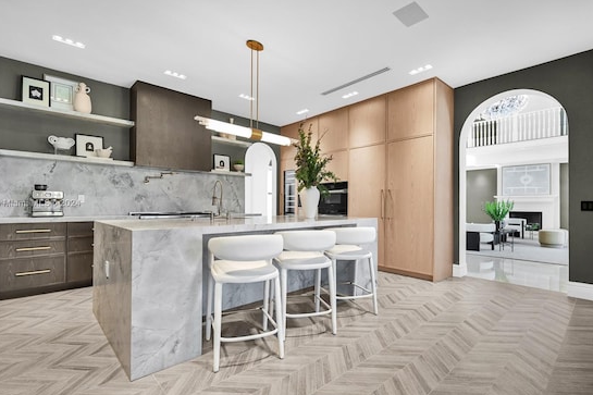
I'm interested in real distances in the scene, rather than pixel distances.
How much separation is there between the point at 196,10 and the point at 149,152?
225cm

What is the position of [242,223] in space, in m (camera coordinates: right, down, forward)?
(-0.42, 0.20, 2.31)

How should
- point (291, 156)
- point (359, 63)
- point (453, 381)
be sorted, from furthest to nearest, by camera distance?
1. point (291, 156)
2. point (359, 63)
3. point (453, 381)

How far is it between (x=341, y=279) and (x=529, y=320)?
1.78 m

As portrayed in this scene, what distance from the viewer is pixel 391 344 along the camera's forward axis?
226cm

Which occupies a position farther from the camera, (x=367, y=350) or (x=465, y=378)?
(x=367, y=350)

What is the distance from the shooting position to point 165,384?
1.70m

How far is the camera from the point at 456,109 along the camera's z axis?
181 inches

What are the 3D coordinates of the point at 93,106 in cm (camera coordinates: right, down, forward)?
(-286, -128, 416)

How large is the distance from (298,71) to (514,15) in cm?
228

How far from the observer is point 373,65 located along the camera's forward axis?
3.83 meters

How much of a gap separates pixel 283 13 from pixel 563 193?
441 inches

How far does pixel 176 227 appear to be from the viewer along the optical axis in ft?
6.24

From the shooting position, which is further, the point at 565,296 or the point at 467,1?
the point at 565,296

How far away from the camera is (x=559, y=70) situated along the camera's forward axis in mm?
3710

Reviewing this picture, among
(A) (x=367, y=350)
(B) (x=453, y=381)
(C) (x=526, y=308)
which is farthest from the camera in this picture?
(C) (x=526, y=308)

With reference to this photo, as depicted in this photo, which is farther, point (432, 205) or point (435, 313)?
point (432, 205)

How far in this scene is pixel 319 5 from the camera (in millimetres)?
2650

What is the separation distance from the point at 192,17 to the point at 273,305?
2.79 m

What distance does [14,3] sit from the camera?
2.62 metres

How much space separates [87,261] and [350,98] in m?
4.47

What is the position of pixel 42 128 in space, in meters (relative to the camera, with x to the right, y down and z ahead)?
(-3.23, -0.87, 3.75)

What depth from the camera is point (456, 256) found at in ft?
14.8
